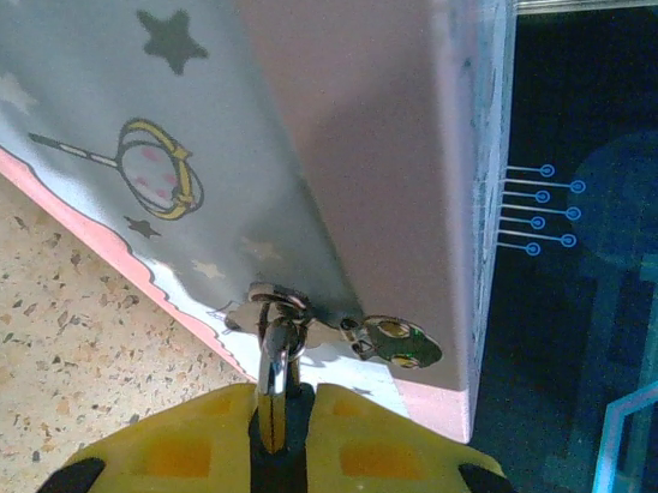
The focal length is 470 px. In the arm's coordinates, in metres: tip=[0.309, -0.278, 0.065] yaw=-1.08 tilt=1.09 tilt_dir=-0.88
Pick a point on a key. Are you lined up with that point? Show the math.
Key: pixel (274, 374)
Where the gripper would land if lowered vertically: (92, 344)
Offset right in the picture: about -0.014 m, after correcting for the viewing angle (in raw pixels, the point is right of the landing spot)
Offset up in the picture: about 0.019 m, after correcting for the viewing angle (in raw pixels, the point is below the landing spot)
Picture right, in the arm's axes = (cos(yaw), sin(yaw)) = (cos(-1.08), sin(-1.08)) = (0.471, -0.882)
Picture up, in the arm's axes = (-sin(yaw), cos(yaw)) = (0.882, 0.471)
Move = offset right * picture right + offset up * picture up = -0.014 * (0.471, -0.882) + 0.019 * (0.882, 0.471) = (0.010, 0.021) m
Target = tip + move = (0.309, -0.278) + (0.010, 0.021) = (0.319, -0.257) m
Length of the move = sqrt(0.010^2 + 0.021^2) = 0.023 m
Lined up (within 0.02 m)? 0.023 >= 0.02, so no
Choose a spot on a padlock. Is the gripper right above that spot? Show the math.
Padlock: pixel (395, 341)
Where the gripper would land if lowered vertically: (92, 344)
Offset right in the picture: about 0.001 m
Offset up in the picture: about 0.021 m
Picture right, in the arm's axes = (cos(yaw), sin(yaw)) = (cos(-1.08), sin(-1.08)) = (0.471, -0.882)
Picture up, in the arm's axes = (-sin(yaw), cos(yaw)) = (0.882, 0.471)
Move = offset right * picture right + offset up * picture up = 0.001 * (0.471, -0.882) + 0.021 * (0.882, 0.471) = (0.019, 0.009) m
Target = tip + move = (0.309, -0.278) + (0.019, 0.009) = (0.328, -0.269) m
Length of the move = sqrt(0.019^2 + 0.009^2) = 0.021 m
Lined up (within 0.02 m)? 0.021 >= 0.02, so no
